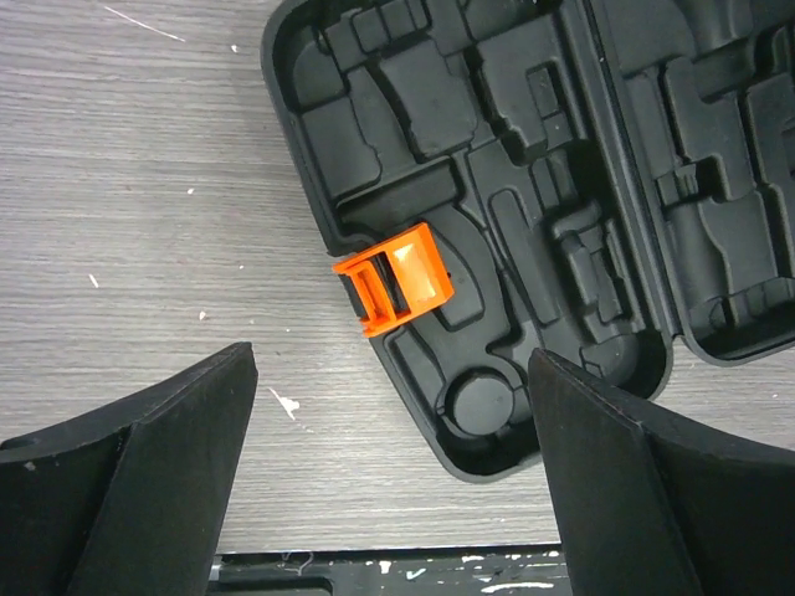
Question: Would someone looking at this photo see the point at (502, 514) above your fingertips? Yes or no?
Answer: No.

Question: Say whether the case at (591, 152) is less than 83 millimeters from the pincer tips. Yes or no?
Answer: no

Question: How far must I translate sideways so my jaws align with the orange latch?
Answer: Laterally, the orange latch lies away from the gripper tips by 8 millimeters to the right.

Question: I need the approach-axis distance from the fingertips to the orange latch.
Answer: The forward offset of the orange latch from the gripper's fingertips along the gripper's axis is 68 millimeters.

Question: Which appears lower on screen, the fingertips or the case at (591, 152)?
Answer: In the 2D image, the fingertips appear lower than the case at (591, 152).

